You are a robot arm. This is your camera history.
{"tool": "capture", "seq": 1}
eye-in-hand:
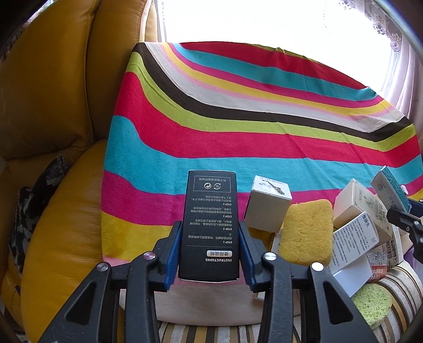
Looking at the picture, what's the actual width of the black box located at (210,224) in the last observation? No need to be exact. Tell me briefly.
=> roughly 4 centimetres
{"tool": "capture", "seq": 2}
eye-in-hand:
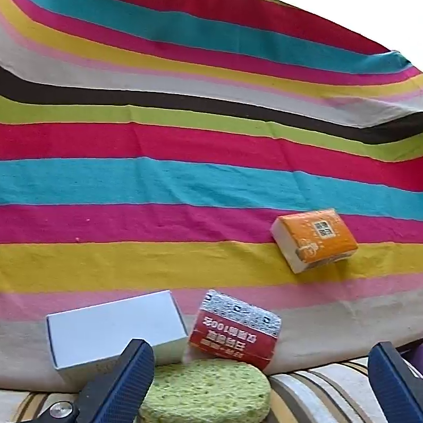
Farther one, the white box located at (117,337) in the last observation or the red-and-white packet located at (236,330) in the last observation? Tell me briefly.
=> The red-and-white packet is further.
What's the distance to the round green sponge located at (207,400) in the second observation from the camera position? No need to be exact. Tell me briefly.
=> Estimated at 16 centimetres.
